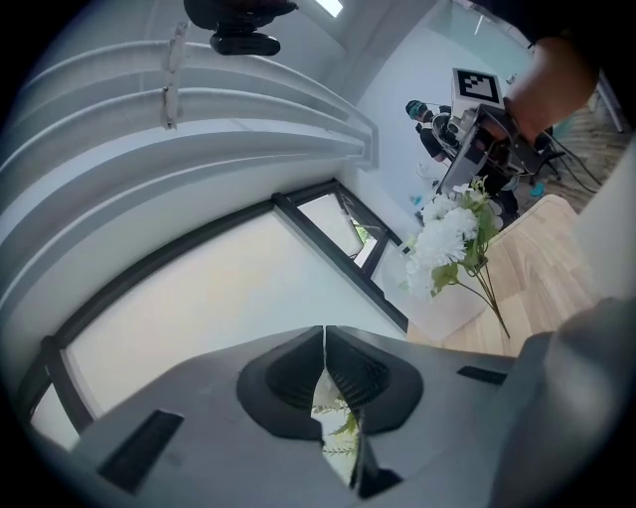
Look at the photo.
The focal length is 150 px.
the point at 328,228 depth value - 1366 mm
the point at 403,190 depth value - 2002 mm
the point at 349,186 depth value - 1558 mm
